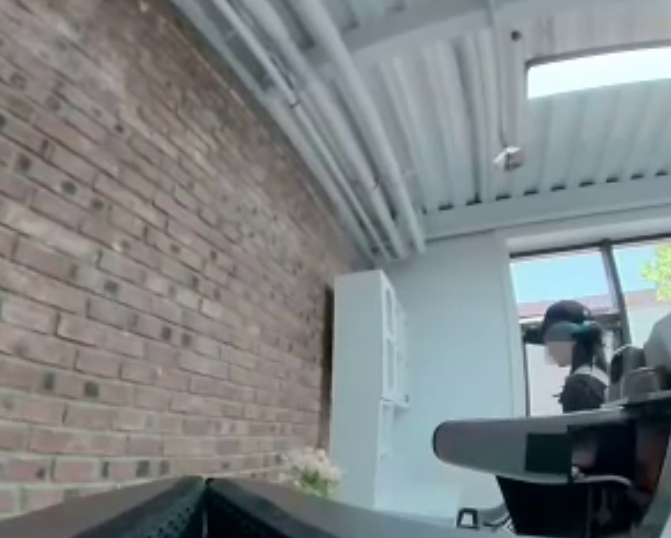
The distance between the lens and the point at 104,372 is 0.60 m.
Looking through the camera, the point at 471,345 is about 2.80 m away.
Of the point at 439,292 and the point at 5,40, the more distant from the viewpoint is the point at 439,292.
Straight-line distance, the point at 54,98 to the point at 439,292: 2.90 m.
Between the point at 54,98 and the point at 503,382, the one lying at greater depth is the point at 503,382.
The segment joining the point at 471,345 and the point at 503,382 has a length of 0.36 m.
